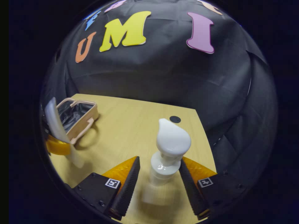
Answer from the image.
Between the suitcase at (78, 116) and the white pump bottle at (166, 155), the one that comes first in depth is the white pump bottle.
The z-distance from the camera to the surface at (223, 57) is 325 mm.
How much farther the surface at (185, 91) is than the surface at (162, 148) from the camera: 413 mm.
